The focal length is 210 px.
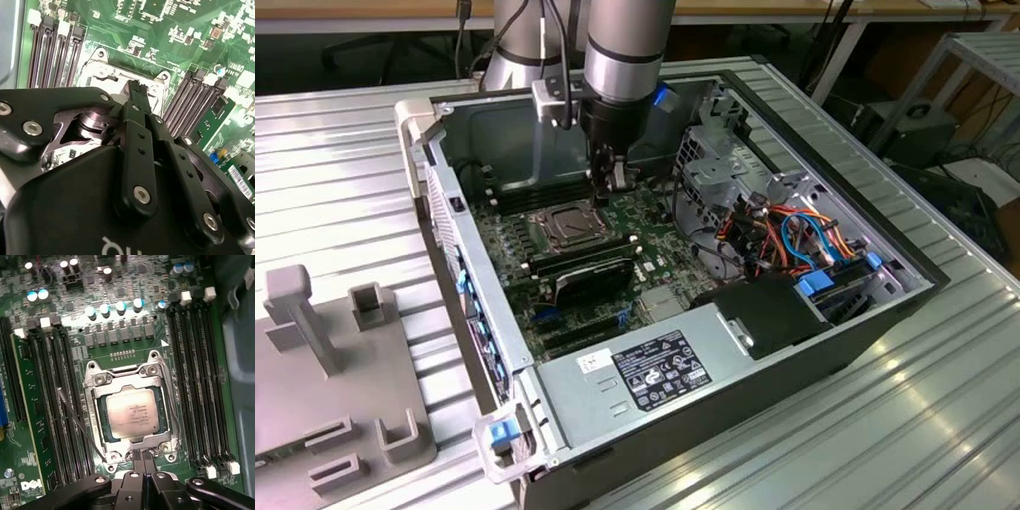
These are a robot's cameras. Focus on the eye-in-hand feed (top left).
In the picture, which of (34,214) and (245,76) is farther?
(245,76)

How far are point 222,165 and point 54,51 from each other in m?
0.183

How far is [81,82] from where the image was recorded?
0.176 m

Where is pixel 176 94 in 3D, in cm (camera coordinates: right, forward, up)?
(4.2, 18.4, 2.8)

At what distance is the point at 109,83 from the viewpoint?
0.173m

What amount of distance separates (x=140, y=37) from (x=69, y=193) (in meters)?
0.135

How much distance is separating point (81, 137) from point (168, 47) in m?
0.103

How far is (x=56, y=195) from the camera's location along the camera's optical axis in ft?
0.200

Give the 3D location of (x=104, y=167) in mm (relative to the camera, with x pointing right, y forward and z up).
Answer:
(-9, 81, -15)

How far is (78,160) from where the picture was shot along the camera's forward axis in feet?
0.257

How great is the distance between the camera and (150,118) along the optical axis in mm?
130

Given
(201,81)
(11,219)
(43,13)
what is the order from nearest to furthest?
(11,219) → (43,13) → (201,81)

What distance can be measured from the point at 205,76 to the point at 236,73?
2.6 cm

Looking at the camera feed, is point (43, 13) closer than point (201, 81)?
Yes

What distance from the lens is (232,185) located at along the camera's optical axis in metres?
0.112

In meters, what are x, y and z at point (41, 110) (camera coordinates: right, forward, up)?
(-0.034, 0.082, 0.007)

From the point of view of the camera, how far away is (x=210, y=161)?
12.4cm

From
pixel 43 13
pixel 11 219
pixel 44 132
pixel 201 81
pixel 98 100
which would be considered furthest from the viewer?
pixel 201 81

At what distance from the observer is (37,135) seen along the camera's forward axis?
0.071m

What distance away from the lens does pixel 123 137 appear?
0.097 meters

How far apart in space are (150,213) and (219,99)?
5.56 inches

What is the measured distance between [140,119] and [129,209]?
0.065 metres

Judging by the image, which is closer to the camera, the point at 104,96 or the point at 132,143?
the point at 132,143
